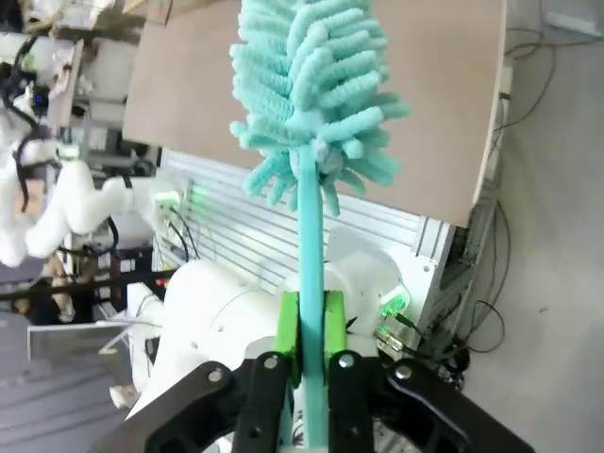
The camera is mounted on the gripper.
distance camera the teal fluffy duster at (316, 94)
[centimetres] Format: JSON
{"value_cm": 13.5}

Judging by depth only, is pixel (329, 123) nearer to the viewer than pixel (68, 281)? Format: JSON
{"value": true}

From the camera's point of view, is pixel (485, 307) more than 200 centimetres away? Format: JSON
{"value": false}

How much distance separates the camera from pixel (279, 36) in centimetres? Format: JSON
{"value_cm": 14.2}

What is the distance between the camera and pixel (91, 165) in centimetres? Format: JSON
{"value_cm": 210.0}

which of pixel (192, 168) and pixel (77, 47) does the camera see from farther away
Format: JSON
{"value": "pixel (77, 47)"}

